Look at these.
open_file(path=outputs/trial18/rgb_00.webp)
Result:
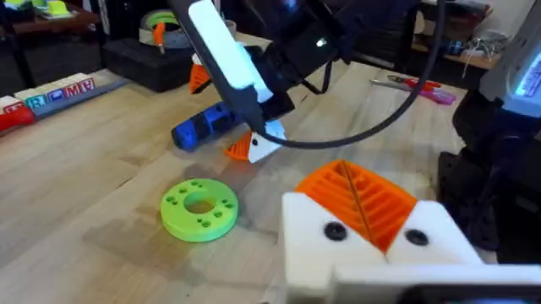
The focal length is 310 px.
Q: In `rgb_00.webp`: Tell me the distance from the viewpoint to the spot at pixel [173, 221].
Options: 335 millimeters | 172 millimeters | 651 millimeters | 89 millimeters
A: 335 millimeters
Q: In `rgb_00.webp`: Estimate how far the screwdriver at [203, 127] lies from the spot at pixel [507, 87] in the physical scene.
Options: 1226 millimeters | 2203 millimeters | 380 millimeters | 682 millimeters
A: 380 millimeters
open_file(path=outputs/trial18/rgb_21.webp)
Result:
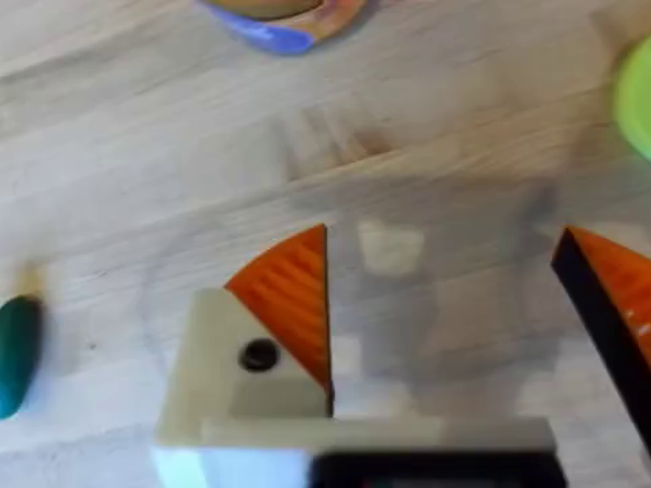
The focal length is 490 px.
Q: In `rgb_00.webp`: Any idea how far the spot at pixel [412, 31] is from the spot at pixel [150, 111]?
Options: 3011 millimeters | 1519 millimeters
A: 1519 millimeters
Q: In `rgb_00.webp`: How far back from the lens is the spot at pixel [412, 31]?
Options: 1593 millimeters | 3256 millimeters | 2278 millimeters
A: 1593 millimeters
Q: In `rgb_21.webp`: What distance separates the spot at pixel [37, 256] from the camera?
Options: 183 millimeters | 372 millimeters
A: 372 millimeters
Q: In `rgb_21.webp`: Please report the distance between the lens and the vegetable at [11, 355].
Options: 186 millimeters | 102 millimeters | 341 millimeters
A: 341 millimeters
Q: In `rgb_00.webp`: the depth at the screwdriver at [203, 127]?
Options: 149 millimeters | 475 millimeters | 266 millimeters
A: 475 millimeters
